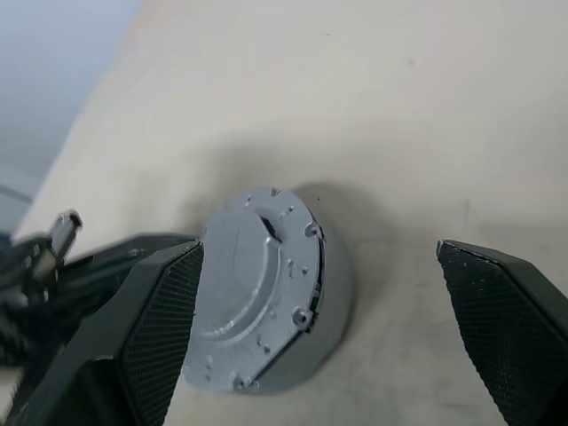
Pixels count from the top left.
How far from the camera would you say the spot at pixel 22,300 is?
[A] 23.7 centimetres [B] 16.1 centimetres
[B]
Which is the more distant of the spot at pixel 250,226 and the spot at pixel 58,236?
[A] the spot at pixel 250,226 [B] the spot at pixel 58,236
[B]
depth check: the spot at pixel 16,270 beyond the spot at pixel 201,172?
[A] Yes [B] No
[B]
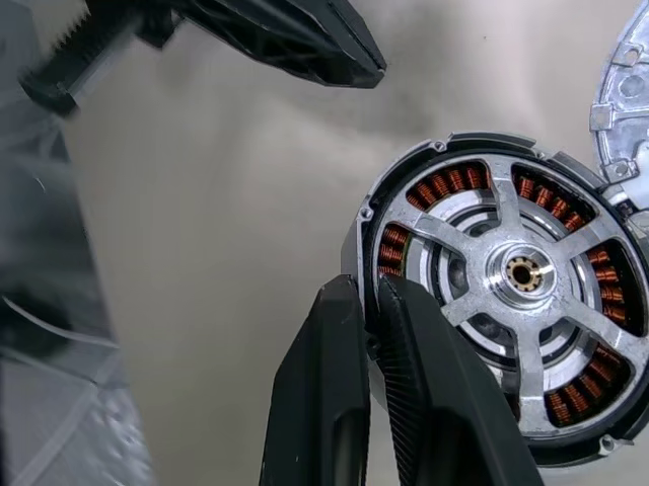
How far from the camera would you say the spot at pixel 286,147 is?
[A] 16.8 centimetres [B] 9.9 centimetres
[A]
depth check: the silver spoked rotor at 522,273 beyond the spot at pixel 153,402?
[A] Yes [B] No
[B]
